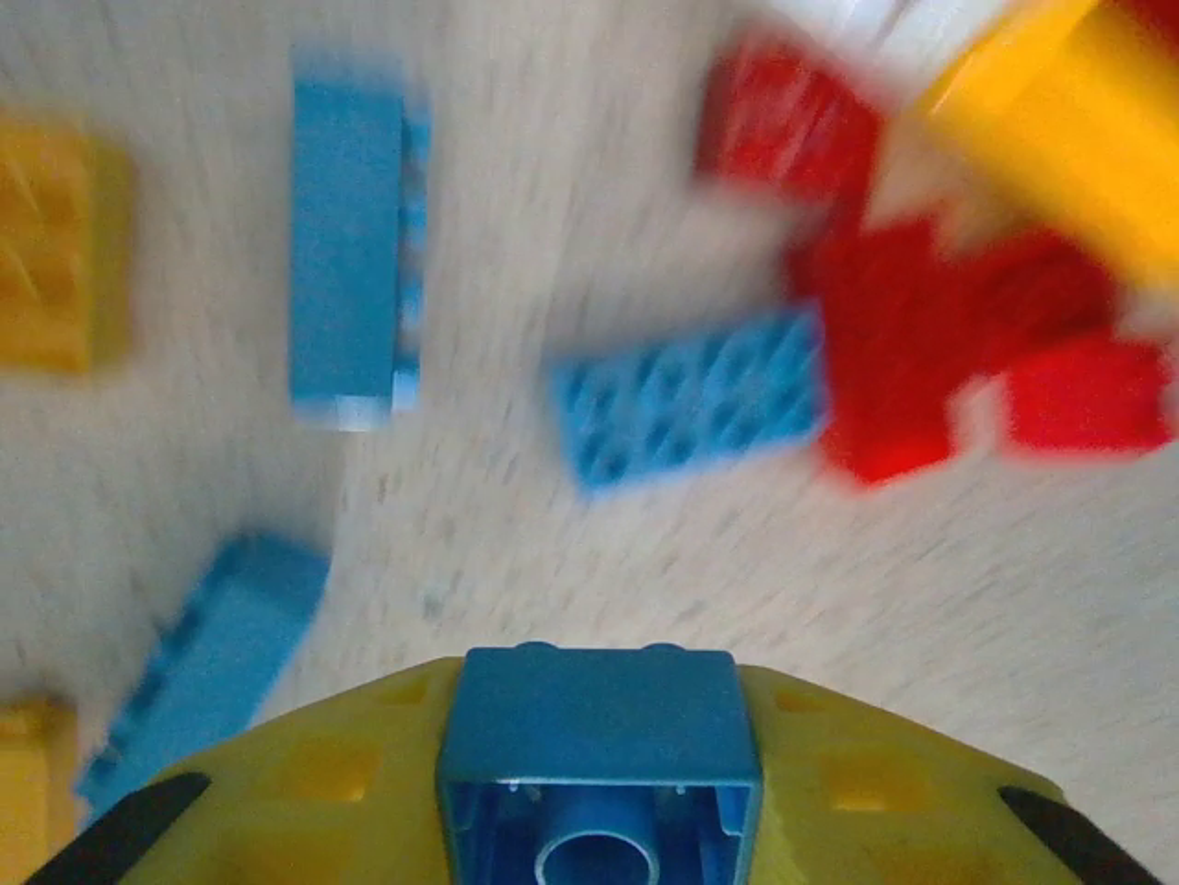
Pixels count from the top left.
Width of the blue brick near (689,404) please.
Answer:
~0.030 m
Please, the length of the blue brick near (689,404)?
Answer:
~0.065 m
Between the blue lego near (595,766) and the yellow lego near (63,179), which is further from where the shot was taken?
Answer:
the yellow lego
